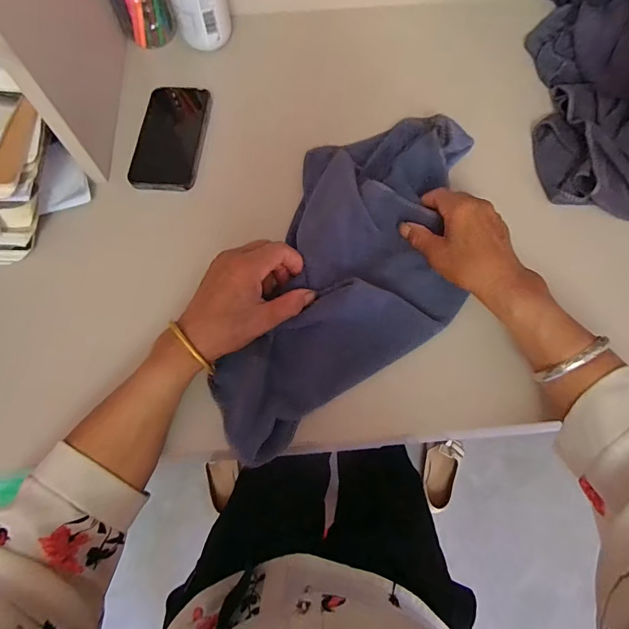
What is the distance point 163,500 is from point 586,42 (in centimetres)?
120.1

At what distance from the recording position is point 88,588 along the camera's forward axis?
28.8 centimetres

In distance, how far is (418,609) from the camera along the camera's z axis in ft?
1.372

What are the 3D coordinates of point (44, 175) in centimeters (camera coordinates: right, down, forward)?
(-29.3, -15.1, 43.3)

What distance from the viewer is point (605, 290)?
770 mm

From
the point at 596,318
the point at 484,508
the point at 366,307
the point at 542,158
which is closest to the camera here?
the point at 366,307

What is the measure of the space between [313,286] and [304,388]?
0.093m

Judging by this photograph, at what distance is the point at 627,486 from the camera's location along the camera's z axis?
0.273 meters

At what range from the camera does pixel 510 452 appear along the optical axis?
3.334 feet

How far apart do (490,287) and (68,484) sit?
356mm

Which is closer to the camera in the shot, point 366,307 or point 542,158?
point 366,307

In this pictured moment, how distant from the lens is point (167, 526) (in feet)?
3.287

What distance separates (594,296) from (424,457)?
0.539 metres

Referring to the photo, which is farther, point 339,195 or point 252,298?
point 339,195

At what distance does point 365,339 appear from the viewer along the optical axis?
1.209 feet

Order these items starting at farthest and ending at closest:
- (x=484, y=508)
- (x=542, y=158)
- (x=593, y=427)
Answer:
(x=484, y=508) > (x=542, y=158) > (x=593, y=427)

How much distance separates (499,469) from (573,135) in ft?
2.752

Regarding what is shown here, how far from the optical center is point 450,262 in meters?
0.353

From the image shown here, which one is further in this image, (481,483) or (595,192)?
(481,483)

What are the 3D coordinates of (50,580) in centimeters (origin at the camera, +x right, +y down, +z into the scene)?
(-18.2, 18.3, 27.5)

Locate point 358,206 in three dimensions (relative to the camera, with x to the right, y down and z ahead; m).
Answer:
(0.044, -0.106, 0.392)

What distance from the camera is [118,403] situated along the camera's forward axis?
310 mm

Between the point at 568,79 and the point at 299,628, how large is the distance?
25.23 inches
